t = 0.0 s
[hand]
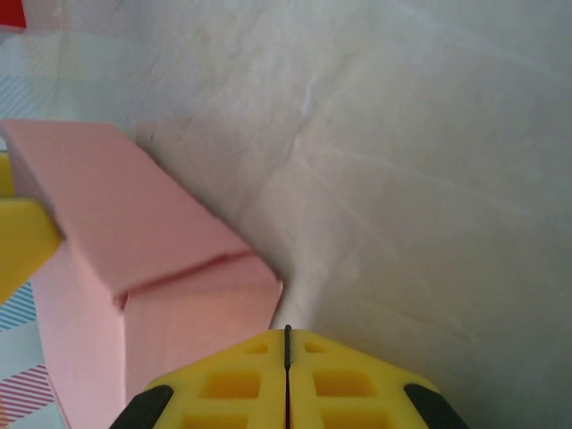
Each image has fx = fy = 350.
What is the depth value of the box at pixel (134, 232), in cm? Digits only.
9.4

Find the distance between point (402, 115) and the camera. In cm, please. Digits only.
6.6

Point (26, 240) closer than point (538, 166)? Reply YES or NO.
NO

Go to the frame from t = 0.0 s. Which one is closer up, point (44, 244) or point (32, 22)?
point (44, 244)

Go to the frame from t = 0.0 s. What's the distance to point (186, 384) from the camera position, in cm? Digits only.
6.4

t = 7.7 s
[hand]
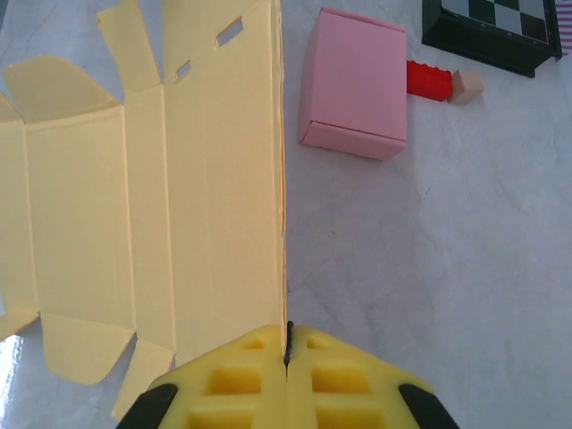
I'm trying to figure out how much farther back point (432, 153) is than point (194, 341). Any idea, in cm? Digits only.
24.9

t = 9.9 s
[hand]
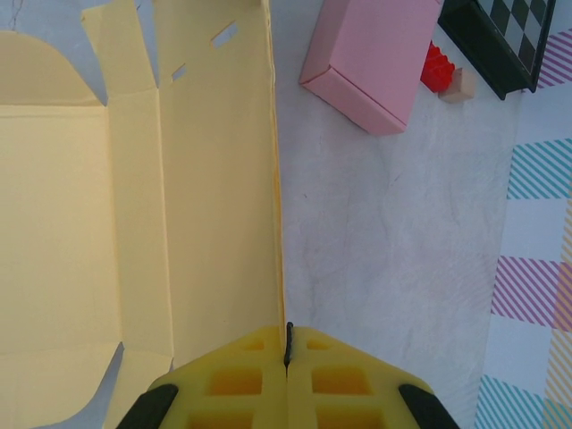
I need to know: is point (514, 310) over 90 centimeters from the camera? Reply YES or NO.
NO

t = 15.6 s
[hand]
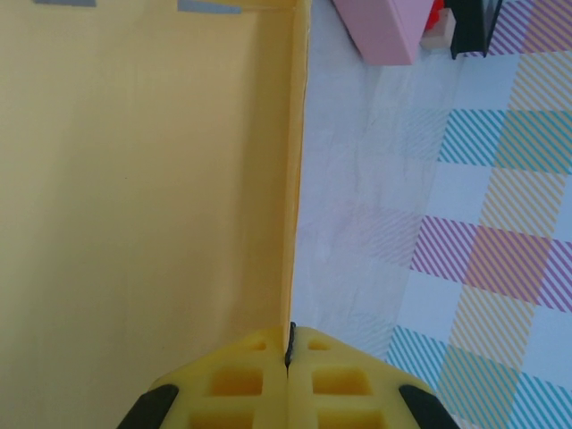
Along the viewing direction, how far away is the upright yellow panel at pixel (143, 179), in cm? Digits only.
14.2

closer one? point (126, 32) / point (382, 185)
point (126, 32)

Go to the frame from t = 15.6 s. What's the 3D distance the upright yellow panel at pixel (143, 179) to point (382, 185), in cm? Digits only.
30.1

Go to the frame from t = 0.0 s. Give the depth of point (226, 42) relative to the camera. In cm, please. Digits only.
9.8

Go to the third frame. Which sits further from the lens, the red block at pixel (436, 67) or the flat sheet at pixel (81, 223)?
red block

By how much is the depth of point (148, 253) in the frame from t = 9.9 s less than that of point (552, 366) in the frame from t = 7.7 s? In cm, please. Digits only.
17.9

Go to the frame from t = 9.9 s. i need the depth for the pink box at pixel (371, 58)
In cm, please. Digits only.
31.0

